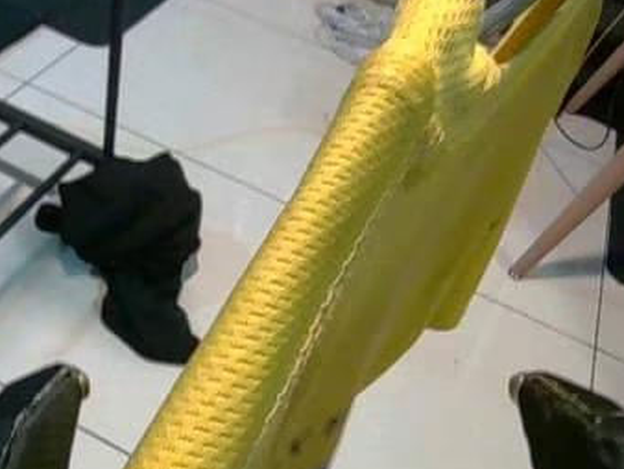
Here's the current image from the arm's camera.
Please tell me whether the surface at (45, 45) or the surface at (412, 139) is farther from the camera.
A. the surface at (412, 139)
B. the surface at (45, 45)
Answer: B
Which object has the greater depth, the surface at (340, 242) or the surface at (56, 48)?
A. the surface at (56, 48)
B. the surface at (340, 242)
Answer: A
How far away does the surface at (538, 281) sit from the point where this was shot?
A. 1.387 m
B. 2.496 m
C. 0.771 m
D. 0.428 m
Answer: A
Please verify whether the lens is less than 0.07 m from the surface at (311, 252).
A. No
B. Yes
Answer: A
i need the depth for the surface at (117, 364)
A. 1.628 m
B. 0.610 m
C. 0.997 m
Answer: C
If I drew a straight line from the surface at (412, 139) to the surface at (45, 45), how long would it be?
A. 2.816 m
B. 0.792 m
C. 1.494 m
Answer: C
